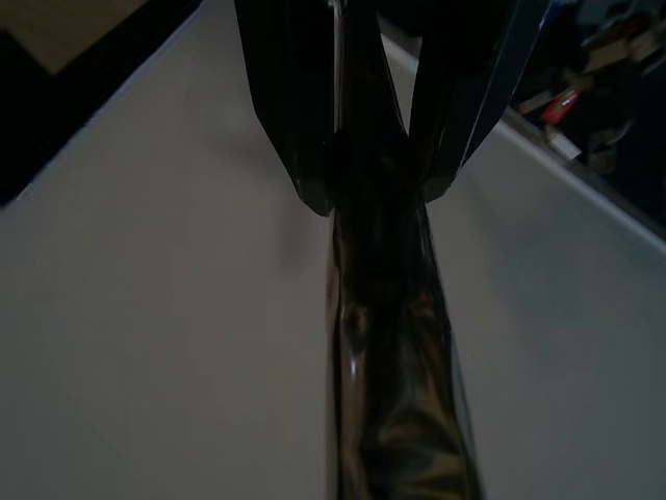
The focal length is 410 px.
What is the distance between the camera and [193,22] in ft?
1.416

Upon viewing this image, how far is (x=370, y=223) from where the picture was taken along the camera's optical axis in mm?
75

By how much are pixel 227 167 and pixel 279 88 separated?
0.273 metres

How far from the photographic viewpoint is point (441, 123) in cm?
7.8

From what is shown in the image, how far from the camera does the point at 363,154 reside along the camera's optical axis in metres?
0.082

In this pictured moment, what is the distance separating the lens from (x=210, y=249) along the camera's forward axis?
277mm

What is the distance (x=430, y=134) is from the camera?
0.266 ft

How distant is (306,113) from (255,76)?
1.1 cm

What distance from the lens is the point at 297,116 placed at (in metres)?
0.072

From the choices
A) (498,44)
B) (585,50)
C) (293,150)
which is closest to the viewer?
(498,44)

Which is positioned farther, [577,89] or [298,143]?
[577,89]

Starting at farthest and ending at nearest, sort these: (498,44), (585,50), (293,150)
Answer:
(585,50) → (293,150) → (498,44)

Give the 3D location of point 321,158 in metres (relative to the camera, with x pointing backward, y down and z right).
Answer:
(-0.081, -0.019, -0.002)

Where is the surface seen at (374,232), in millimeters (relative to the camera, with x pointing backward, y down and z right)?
(-74, -4, 8)

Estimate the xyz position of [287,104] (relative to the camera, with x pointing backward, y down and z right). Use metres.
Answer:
(-0.071, -0.026, -0.007)

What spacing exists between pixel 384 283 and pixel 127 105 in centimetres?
31.5

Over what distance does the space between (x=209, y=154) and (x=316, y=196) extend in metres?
0.264

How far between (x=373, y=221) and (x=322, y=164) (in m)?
0.016

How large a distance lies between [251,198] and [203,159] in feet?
0.152

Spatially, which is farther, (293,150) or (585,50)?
(585,50)

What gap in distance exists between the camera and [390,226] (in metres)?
0.075

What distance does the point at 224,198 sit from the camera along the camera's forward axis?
0.309 m

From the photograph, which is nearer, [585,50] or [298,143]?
[298,143]
